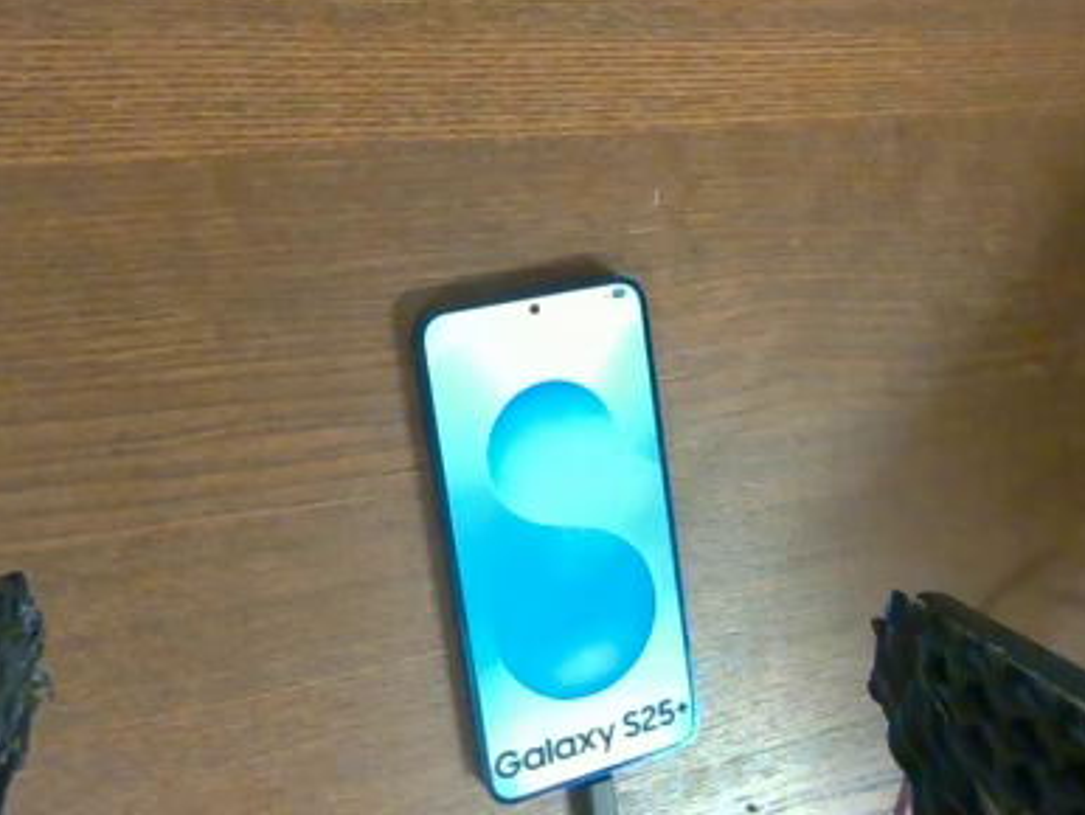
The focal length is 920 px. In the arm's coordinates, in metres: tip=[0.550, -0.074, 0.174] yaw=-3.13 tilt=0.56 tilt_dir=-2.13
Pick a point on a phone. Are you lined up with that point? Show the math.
Phone: pixel (538, 361)
Spot straight below the gripper: (271, 427)
Error right in the picture ≈ 0.079 m
Error up in the picture ≈ 0.020 m
Picture right, in the arm's axes = (cos(yaw), sin(yaw)) = (cos(-3.13), sin(-3.13)) = (-1.000, -0.012)
Picture up, in the arm's axes = (-sin(yaw), cos(yaw)) = (0.012, -1.000)
Move = error right × picture right + error up × picture up = 0.079 × (-1.000, -0.012) + 0.020 × (0.012, -1.000) = (-0.079, -0.021) m
Target = tip + move = (0.550, -0.074) + (-0.079, -0.021) = (0.471, -0.095) m
Distance to move = √((-0.079)² + (-0.021)²) = 0.082 m
Lined up (within 0.02 m)? 0.082 ≥ 0.02, so no
